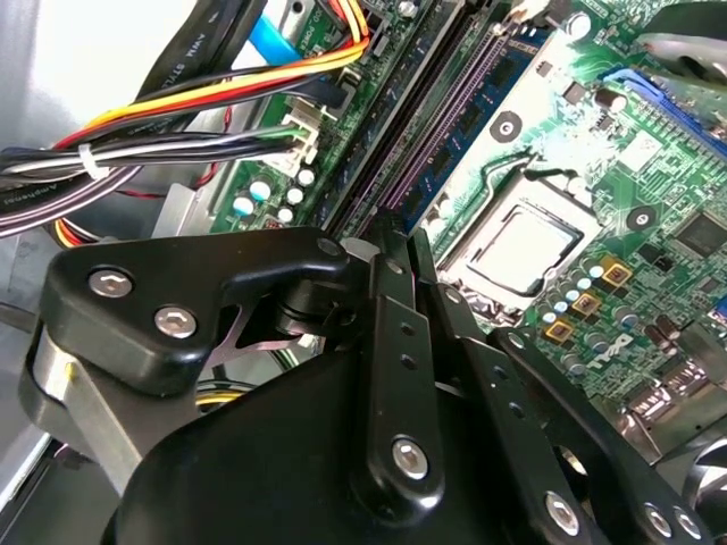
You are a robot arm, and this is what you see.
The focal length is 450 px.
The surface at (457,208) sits 18.3 centimeters from the camera.
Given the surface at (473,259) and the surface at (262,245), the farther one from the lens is the surface at (473,259).
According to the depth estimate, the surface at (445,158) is 16.5 centimeters from the camera.
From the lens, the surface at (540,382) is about 11.1 centimeters away.
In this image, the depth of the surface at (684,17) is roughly 11.3 centimeters.
